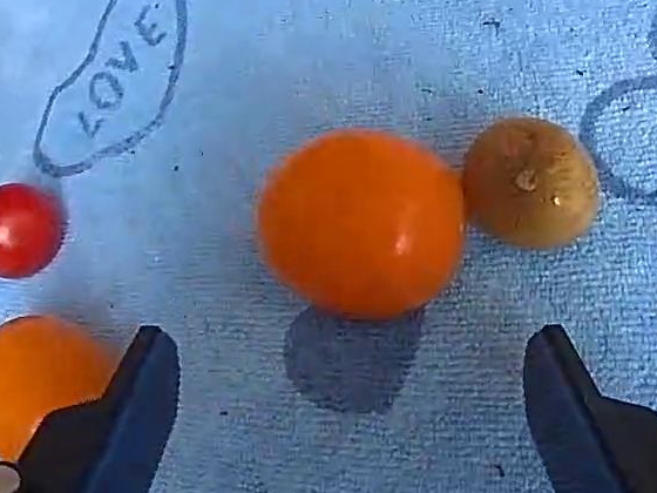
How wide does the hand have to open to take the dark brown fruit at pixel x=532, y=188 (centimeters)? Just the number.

2.6

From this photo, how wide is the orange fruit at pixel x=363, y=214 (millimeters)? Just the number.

40

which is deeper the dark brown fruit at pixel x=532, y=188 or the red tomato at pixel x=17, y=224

red tomato

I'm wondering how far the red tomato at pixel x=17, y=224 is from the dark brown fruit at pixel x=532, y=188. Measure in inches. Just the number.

5.4

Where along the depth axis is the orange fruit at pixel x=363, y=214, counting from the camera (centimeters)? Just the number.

13.0

